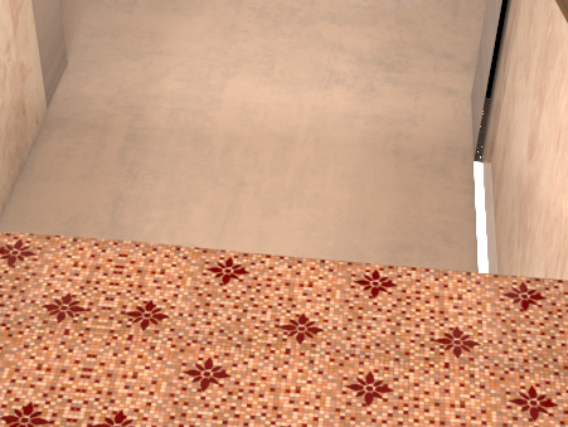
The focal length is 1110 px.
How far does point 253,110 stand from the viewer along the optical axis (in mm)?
10445

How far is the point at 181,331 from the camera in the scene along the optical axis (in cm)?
400

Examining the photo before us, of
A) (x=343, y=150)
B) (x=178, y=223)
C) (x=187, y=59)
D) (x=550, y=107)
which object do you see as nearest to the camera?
(x=550, y=107)

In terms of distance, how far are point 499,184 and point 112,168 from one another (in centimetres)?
333

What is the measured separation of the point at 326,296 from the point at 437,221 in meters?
5.21

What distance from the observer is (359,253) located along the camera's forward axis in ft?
29.2

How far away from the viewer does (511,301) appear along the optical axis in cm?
416

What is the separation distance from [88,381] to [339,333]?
35.8 inches

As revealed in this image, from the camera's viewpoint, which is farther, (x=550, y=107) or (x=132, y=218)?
(x=132, y=218)

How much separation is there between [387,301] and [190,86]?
22.5ft

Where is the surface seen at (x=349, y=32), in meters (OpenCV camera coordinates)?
(0.68, -1.86, 11.60)

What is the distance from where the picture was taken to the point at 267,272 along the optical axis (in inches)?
168

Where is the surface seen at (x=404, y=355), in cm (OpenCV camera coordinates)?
(43, 51, 393)

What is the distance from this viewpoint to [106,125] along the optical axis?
1019 centimetres

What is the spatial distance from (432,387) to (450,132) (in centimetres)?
665

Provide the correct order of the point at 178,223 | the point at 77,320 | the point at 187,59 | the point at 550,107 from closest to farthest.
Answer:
1. the point at 77,320
2. the point at 550,107
3. the point at 178,223
4. the point at 187,59

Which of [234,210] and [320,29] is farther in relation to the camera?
[320,29]

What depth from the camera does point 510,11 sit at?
893 cm

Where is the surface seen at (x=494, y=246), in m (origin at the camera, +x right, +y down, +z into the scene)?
(1.63, 0.25, 8.55)

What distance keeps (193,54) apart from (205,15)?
2.56 ft

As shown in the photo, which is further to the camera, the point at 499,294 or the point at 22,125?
the point at 22,125

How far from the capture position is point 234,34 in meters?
11.5

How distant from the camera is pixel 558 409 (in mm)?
3749
